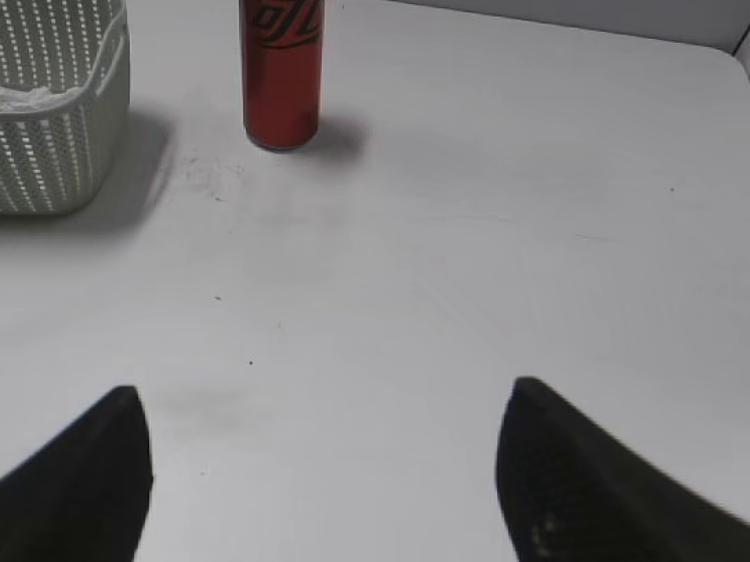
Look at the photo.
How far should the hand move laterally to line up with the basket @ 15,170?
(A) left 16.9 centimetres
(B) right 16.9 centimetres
A
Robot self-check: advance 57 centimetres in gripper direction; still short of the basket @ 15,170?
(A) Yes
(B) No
B
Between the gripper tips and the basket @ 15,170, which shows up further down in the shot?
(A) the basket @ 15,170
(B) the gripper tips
B
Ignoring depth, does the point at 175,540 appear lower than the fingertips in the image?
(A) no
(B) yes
B
